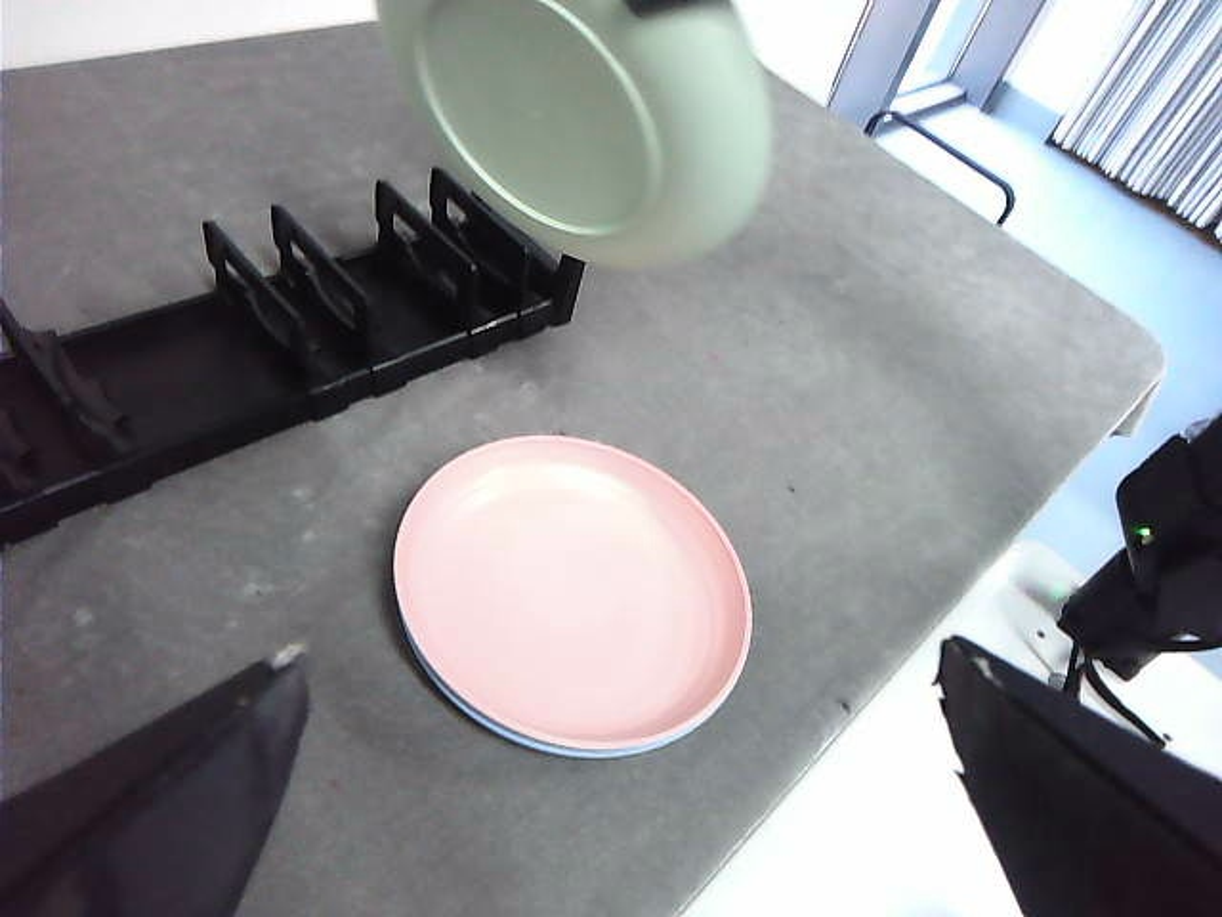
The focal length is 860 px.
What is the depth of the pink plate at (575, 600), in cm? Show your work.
True size: about 20.0 cm
Opposite edges: (393, 559), (749, 630)
Size in pixels = sqrt((749 - 393)^2 + (630 - 559)^2) = 363 px
Depth = focal length * true size / size in pixels = 860 * 20.0 / 363 = 47.4 cm
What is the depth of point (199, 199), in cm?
65.0
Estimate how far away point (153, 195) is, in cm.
63.8
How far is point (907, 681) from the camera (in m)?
0.531
